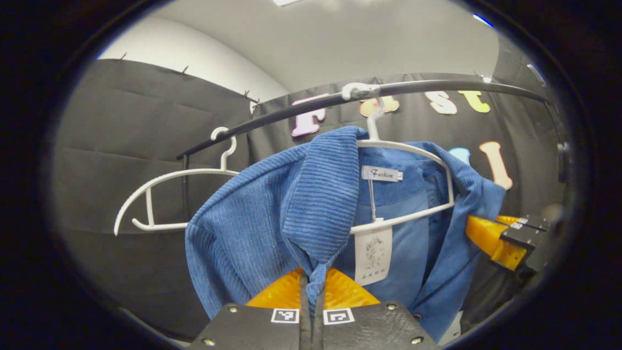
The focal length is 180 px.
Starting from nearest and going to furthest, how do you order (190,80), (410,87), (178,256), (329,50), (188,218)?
(410,87)
(188,218)
(178,256)
(190,80)
(329,50)

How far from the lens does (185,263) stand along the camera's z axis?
587mm

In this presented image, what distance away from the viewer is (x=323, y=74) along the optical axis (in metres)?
2.517

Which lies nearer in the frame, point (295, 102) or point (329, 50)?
point (295, 102)

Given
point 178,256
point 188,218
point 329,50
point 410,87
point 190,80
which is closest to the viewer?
point 410,87

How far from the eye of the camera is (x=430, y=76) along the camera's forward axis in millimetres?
894

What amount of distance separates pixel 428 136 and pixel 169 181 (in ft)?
4.664

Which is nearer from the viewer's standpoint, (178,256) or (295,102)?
(178,256)

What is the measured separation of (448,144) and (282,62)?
100.88 inches

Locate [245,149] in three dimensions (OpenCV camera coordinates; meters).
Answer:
(-0.467, -0.208, 1.167)

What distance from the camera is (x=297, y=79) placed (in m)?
2.634

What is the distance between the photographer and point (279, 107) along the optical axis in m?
1.248

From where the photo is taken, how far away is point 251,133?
1.206 meters

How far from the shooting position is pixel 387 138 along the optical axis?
91.4 centimetres

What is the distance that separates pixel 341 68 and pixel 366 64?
1.403 ft

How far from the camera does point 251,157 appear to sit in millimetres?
1157

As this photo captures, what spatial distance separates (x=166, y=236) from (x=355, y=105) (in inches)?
54.22

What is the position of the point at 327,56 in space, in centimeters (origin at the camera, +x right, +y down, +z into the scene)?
(26.4, -202.9, 206.9)

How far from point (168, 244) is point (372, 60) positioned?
3.254 metres

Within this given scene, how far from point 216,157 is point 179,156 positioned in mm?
575

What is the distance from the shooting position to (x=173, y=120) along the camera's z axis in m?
0.730

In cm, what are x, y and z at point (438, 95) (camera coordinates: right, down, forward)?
(88.2, -62.4, 83.9)
